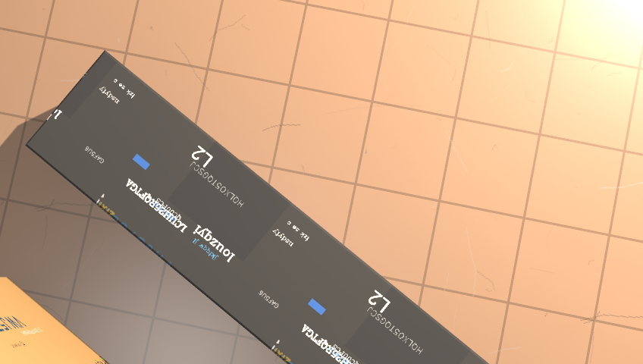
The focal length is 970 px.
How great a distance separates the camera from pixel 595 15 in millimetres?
381

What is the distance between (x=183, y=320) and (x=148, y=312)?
14 millimetres

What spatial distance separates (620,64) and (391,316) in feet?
0.450

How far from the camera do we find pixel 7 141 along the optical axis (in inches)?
15.09

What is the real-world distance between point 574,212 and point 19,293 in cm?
21.4

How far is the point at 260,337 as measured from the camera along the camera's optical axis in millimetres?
337

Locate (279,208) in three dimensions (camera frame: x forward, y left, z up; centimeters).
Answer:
(34.1, 1.5, -0.9)

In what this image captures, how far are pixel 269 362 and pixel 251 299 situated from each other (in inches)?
1.74

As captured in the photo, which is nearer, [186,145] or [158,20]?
[186,145]

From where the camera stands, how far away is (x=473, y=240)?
37.4cm

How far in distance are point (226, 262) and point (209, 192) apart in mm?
25

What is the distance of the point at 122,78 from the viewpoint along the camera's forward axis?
1.139 feet

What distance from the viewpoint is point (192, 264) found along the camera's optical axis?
1.117 ft

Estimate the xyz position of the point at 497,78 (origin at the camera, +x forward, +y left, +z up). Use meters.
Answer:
(0.380, -0.069, 0.040)

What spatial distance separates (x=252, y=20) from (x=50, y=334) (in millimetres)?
142

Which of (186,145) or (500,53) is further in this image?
(500,53)

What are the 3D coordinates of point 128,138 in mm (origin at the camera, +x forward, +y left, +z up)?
(345, 68, 15)

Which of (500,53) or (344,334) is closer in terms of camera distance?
(344,334)

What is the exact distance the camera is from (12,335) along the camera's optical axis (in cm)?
31.7

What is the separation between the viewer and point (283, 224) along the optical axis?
0.341 metres

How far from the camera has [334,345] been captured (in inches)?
13.24
